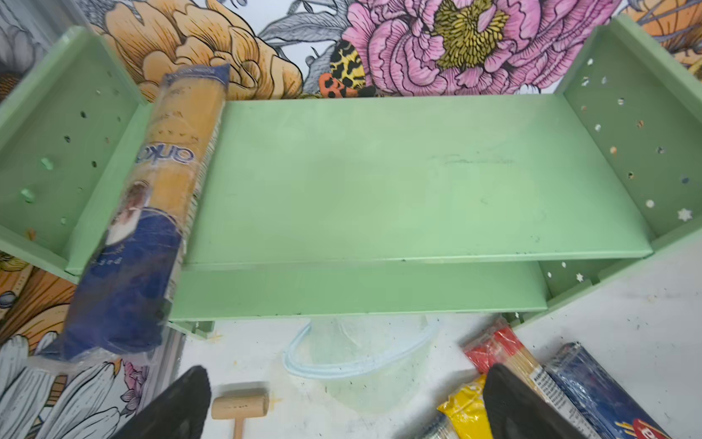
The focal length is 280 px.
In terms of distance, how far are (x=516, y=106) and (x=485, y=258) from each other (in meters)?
0.195

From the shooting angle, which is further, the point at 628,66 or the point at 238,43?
the point at 238,43

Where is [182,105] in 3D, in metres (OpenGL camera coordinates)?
(-0.165, 0.103, -0.275)

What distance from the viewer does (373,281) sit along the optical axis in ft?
1.244

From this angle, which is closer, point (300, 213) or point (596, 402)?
point (300, 213)

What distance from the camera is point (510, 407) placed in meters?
0.083

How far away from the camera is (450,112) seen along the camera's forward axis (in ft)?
1.054

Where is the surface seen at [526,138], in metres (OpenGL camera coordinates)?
(0.186, 0.080, -0.301)

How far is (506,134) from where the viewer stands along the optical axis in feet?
0.997

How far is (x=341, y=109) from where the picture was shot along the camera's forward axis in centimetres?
32.3

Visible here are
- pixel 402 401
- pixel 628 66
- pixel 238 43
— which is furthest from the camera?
pixel 402 401

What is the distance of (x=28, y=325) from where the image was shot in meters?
0.294

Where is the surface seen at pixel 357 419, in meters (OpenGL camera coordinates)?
(0.010, -0.269, -0.406)

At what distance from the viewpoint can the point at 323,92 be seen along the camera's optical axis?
430 mm

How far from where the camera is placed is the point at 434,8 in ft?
1.137

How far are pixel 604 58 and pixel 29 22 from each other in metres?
0.606

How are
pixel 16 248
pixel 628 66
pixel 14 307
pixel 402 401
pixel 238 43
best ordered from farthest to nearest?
pixel 402 401 → pixel 238 43 → pixel 14 307 → pixel 628 66 → pixel 16 248

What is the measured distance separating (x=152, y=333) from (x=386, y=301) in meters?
0.256

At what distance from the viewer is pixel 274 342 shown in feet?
1.506

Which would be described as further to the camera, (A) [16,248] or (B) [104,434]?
(B) [104,434]

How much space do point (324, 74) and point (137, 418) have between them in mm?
417

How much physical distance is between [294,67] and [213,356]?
430 millimetres

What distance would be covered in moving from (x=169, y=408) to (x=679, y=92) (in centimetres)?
35.0
